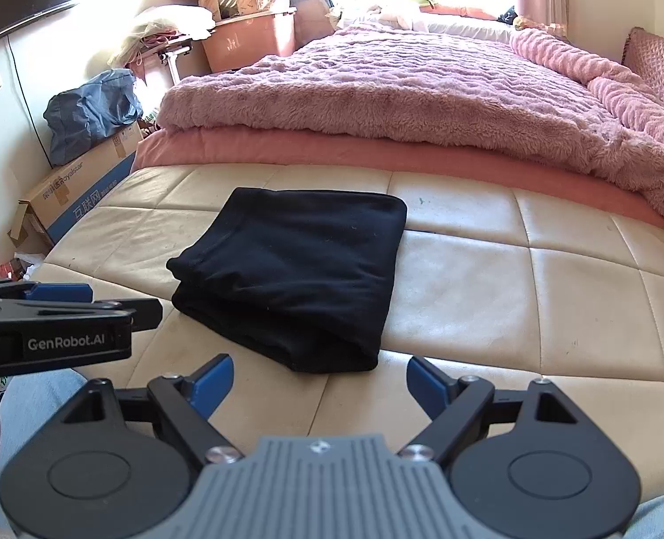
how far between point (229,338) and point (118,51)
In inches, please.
Estimated: 67.1 inches.
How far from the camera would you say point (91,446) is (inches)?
Close to 1.8 inches.
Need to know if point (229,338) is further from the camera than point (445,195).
No
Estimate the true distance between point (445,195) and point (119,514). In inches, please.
Close to 19.5 inches.
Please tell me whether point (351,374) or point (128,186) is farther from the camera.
Point (128,186).
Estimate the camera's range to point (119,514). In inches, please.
I'd say 1.3 inches.
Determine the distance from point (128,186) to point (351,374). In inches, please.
Close to 25.2 inches.
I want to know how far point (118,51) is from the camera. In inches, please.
Approximately 43.6 inches.
